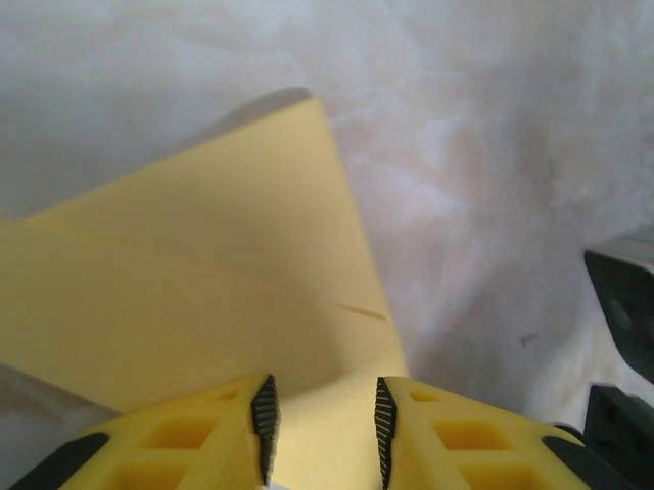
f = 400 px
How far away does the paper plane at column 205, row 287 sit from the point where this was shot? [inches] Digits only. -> 3.2
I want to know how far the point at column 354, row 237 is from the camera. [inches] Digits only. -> 4.1
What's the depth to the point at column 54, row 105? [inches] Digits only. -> 2.5
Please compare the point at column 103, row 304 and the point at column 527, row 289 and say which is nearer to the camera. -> point at column 103, row 304
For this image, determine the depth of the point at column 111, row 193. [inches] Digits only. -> 2.7
